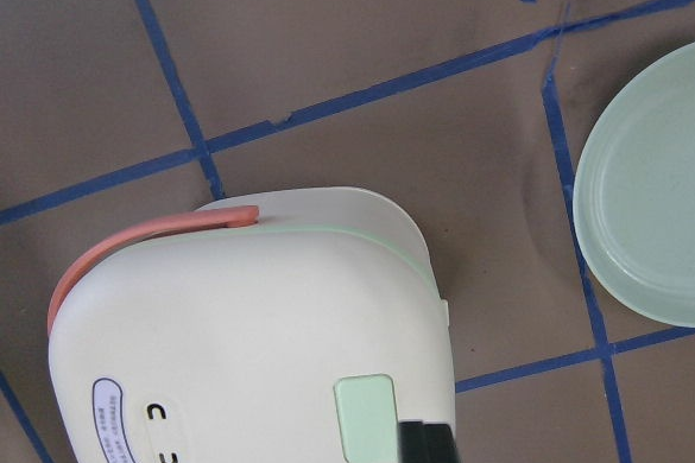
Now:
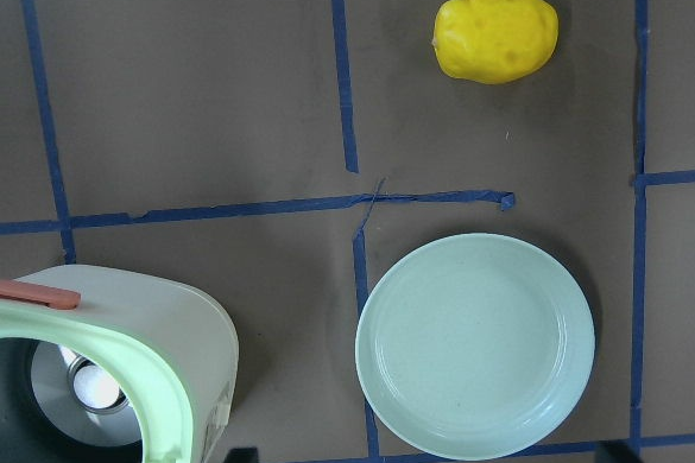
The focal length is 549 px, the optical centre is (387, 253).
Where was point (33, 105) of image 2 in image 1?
[135, 14]
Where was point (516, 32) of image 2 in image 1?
out of view
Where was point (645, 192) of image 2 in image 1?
out of view
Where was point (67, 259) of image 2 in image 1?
[213, 191]
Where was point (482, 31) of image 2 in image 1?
out of view
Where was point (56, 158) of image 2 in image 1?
[175, 73]
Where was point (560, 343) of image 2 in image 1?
out of view
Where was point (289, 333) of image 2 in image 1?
[481, 222]
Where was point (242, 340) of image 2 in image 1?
[429, 241]
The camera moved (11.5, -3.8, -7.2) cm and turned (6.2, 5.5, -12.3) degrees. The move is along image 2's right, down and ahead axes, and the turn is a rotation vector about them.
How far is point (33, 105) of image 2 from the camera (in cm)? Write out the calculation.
In image 1: (135, 14)
Lens distortion: small
Without the rotation = (135, 14) rotated by (-6.2, -5.5, 12.3) degrees = (134, 20)
Disparity in x = 134 − 33 = 101 px
Pixels from centre = 134 − 387 = -253 px
Depth = (focal length × move right − pixels from centre × move ahead) ÷ disparity = (549 × 11.5 − (-253) × (-7.2)) ÷ 101 = (6313.5 − 1821.6) ÷ 101 = 4491.9 ÷ 101 = 44.5 cm
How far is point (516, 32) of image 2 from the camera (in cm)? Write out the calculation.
In image 1: out of view, so can't triangulate
Depth ≈ 38.0 cm
